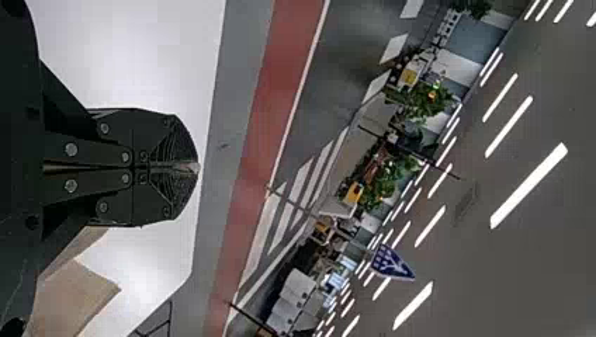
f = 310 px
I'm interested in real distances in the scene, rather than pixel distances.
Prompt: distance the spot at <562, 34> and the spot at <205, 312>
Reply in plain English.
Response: Close to 7.69 m.

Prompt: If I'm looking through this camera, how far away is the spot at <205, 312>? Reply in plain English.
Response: I'd say 4.36 m.

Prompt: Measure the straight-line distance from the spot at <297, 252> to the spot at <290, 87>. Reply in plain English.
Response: About 7.25 m.

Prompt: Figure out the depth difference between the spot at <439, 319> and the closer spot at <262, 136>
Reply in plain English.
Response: by 0.86 m

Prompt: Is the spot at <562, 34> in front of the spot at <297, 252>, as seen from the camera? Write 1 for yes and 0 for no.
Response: 1

